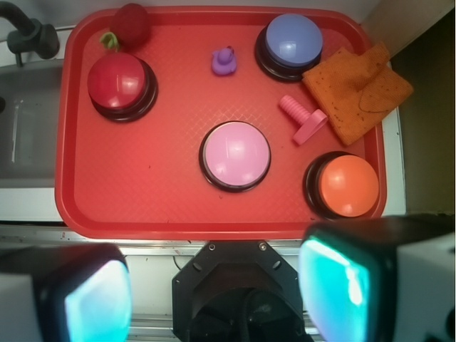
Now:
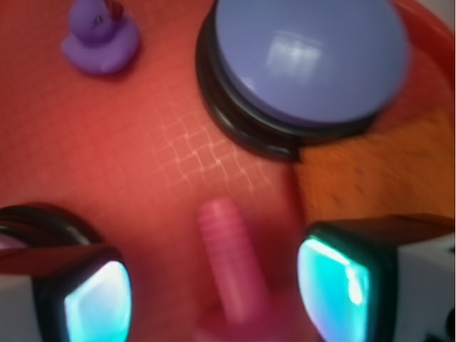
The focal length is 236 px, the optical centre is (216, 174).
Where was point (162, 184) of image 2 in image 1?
[260, 110]
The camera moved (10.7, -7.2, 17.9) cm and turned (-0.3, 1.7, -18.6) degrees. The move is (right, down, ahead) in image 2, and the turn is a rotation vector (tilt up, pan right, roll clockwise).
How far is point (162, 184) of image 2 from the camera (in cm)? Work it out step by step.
In image 1: (260, 110)
Lens distortion: small
Without the rotation = (260, 110) rotated by (0.3, -1.7, 18.6) degrees = (271, 125)
Shift in x = 271 − 162 = 109 px
Pixels from centre = 271 − 216 = 55 px
Depth = (focal length × move right − pixels from centre × move ahead) ÷ shift = (236 × 10.7 − 55 × 17.9) ÷ 109 = (2525.2 − 984.5) ÷ 109 = 1540.7 ÷ 109 = 14.1 cm
